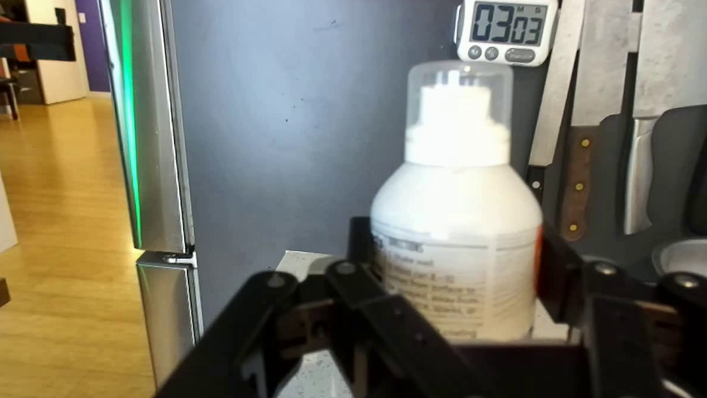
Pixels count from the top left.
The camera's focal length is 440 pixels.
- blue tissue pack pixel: Not in frame.
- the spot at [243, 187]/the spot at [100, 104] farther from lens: The spot at [100, 104].
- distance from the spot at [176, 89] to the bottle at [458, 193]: 0.41 m.
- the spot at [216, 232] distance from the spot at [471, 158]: 0.43 m.
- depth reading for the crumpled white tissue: No crumpled white tissue in view.
